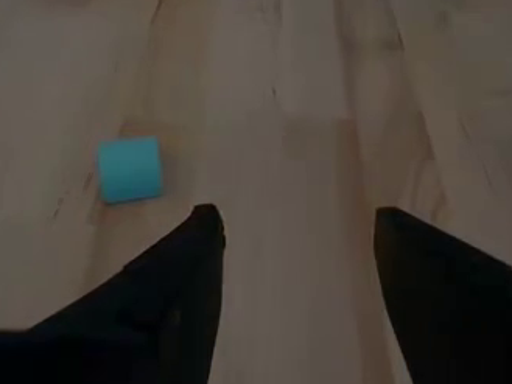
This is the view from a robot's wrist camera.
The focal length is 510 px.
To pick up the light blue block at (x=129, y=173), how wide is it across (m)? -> 0.030 meters
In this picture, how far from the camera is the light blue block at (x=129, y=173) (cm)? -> 24.9 centimeters
